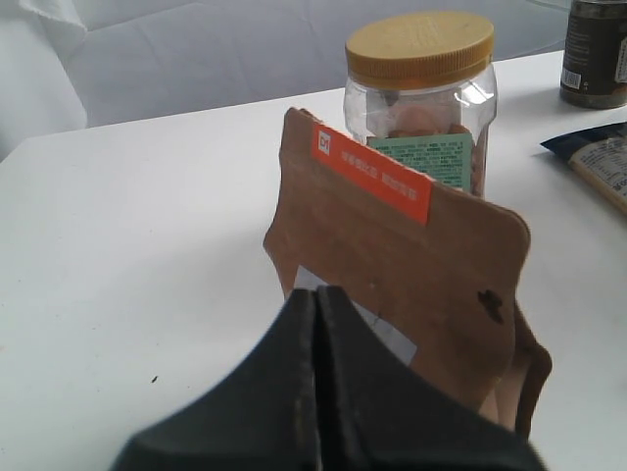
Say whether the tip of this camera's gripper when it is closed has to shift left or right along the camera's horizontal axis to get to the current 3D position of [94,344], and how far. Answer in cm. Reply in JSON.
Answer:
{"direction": "left", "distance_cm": 16.1}

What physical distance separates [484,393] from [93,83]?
2.669ft

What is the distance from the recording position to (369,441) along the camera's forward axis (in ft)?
0.180

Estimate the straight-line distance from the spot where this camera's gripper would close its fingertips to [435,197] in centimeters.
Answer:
6.3

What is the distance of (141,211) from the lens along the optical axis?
19.29 inches

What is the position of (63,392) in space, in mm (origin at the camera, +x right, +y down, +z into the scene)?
(-167, 120, 328)

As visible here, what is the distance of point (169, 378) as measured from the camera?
322 millimetres

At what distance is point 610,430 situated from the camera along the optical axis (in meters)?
0.249

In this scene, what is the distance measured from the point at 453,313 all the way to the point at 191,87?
29.26 inches

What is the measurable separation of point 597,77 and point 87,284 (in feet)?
1.661

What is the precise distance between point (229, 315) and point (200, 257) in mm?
79

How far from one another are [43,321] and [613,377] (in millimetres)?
397

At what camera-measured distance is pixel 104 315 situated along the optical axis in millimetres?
380

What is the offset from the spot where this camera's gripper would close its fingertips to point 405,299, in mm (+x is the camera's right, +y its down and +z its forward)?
(35, 2, 68)

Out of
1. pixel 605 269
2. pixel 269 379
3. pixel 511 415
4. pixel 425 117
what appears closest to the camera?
pixel 269 379

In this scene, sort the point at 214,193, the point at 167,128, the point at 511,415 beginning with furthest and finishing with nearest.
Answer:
the point at 167,128 → the point at 214,193 → the point at 511,415

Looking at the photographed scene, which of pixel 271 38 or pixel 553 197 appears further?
pixel 271 38

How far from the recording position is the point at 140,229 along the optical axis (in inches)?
18.33

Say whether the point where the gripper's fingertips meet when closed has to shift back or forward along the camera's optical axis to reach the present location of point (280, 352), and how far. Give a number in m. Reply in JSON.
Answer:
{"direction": "back", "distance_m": 0.036}

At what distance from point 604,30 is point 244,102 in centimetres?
55.2

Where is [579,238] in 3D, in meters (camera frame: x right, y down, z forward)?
(0.195, 0.018, 0.355)

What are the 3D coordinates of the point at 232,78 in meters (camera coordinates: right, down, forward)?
(-0.133, -0.226, 0.811)

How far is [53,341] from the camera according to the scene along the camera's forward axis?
1.204 feet

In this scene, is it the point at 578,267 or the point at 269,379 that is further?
the point at 578,267

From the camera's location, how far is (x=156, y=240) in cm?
44.6

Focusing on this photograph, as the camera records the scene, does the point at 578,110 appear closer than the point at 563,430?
No

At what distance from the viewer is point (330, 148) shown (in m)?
0.190
